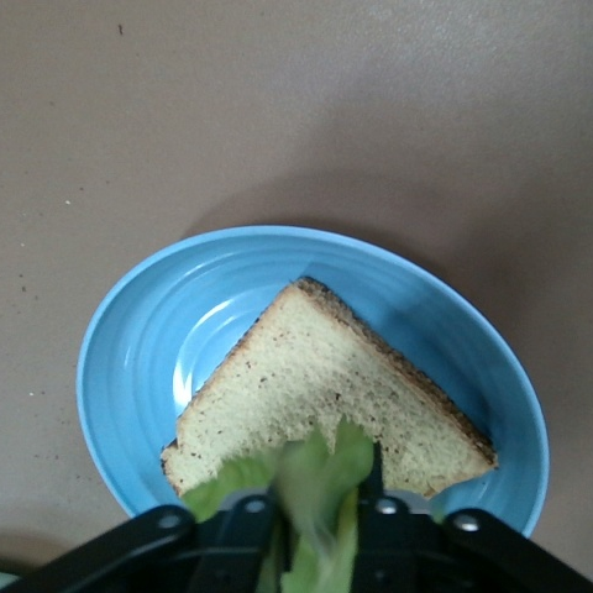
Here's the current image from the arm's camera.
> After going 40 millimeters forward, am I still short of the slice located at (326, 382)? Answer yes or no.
No.
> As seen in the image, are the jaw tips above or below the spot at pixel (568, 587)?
The jaw tips appear above the spot at pixel (568, 587) in the image.
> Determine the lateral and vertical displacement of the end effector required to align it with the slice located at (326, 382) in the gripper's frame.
The sideways and vertical offset from the gripper's axis to the slice located at (326, 382) is 4 millimeters to the left and 24 millimeters up.
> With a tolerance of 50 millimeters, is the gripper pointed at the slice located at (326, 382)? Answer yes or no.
Yes.
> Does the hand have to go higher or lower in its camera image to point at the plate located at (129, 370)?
Going by the hand-eye camera, the hand must shift toward the plate located at (129, 370) up.
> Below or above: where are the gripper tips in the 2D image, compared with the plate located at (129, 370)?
In the 2D image, the gripper tips are below the plate located at (129, 370).
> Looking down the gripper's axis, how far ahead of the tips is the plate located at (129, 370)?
Looking down the gripper's axis, the fingertips are behind the plate located at (129, 370) by 43 millimeters.
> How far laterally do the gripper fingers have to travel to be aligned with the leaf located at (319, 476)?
The horizontal offset in the image from the tool tip to the leaf located at (319, 476) is 3 millimeters to the left.
